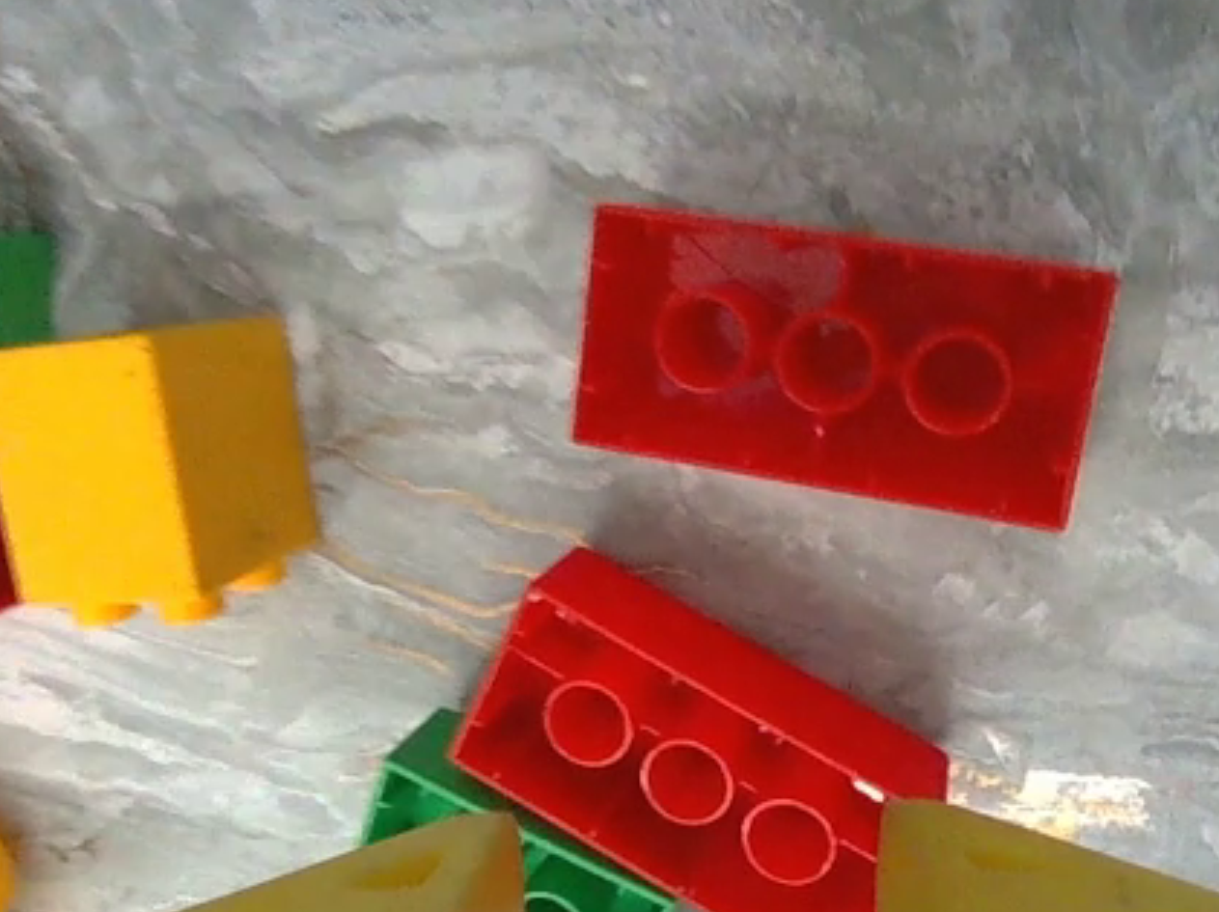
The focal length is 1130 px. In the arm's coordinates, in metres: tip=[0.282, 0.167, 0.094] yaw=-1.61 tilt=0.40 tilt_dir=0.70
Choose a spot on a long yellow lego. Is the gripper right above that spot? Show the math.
Long yellow lego: at (143, 450)
Spot straight below the gripper: (842, 595)
Gap right in the image ~ -0.092 m
Gap up in the image ~ 0.024 m
Image right, in the arm's axes = (cos(yaw), sin(yaw)) = (cos(-1.61), sin(-1.61)) = (-0.039, -0.999)
Image up, in the arm's axes = (-sin(yaw), cos(yaw)) = (0.999, -0.039)
Move = gap right * image right + gap up * image up = -0.092 * (-0.039, -0.999) + 0.024 * (0.999, -0.039) = (0.028, 0.091) m
Goal = tip + move = (0.282, 0.167) + (0.028, 0.091) = (0.310, 0.258) m
Distance to move = sqrt(0.028**2 + 0.091**2) = 0.095 m
Lined up (within 0.02 m)? 0.095 >= 0.02, so no
